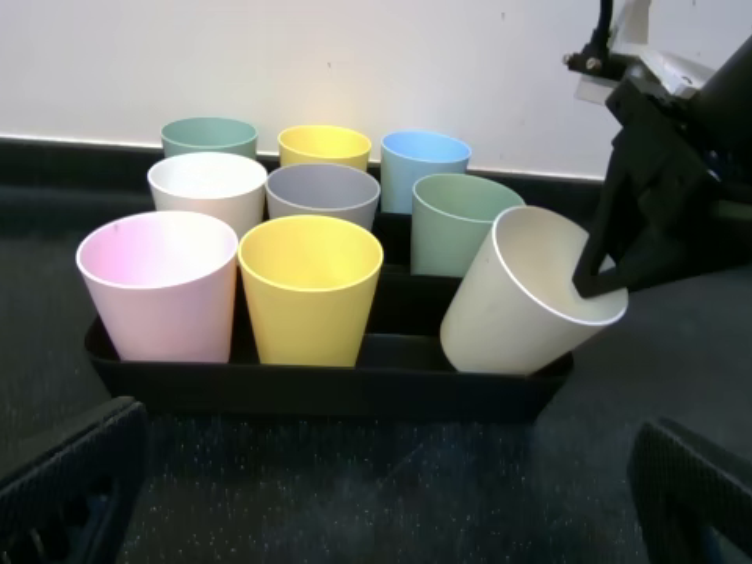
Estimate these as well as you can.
Question: If a caption for this image read 'the yellow cup at [309, 256] is on the right, the green cup at [195, 133] is on the left', would the caption contain an error?
Answer: No

Question: Would it be a mistake to describe the green cup at [195, 133] as being to the right of the yellow cup at [309, 256] in this photo?
Answer: Yes

